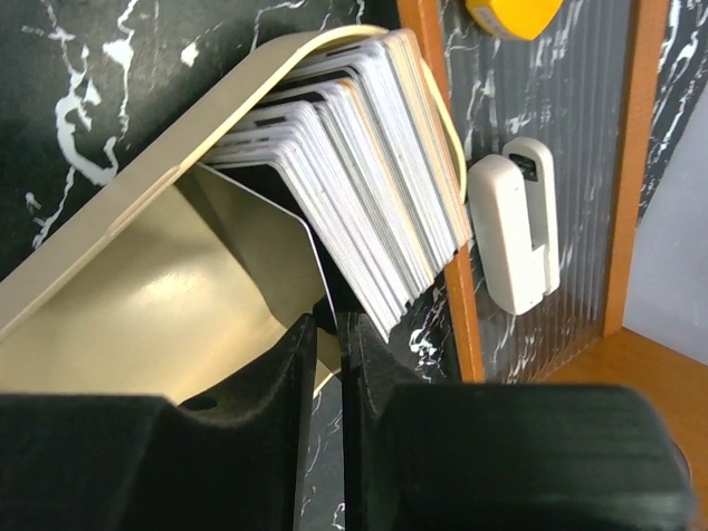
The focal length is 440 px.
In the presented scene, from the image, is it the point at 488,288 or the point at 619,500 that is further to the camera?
the point at 488,288

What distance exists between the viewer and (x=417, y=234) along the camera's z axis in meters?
0.157

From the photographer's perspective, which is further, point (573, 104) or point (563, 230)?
point (563, 230)

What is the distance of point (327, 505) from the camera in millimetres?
284

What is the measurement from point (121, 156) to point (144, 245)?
0.103 ft

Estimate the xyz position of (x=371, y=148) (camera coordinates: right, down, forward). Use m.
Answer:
(0.005, -0.036, 0.135)

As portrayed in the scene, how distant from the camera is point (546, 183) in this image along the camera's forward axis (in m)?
0.233

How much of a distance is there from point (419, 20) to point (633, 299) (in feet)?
1.255

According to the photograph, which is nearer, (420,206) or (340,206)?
(340,206)

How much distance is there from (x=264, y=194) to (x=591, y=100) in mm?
244

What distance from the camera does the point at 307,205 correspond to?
0.126 meters

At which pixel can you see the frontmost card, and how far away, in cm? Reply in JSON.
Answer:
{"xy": [280, 238], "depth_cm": 14.0}

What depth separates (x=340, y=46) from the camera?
0.136m

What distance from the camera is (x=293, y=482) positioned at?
70 mm

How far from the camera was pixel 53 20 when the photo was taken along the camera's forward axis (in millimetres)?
123

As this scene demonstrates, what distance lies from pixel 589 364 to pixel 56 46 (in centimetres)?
41.3

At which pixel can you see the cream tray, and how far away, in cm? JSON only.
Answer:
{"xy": [107, 211], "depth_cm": 11.7}

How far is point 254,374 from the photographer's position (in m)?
0.089

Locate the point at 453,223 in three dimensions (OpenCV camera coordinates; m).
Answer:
(0.038, -0.016, 0.168)
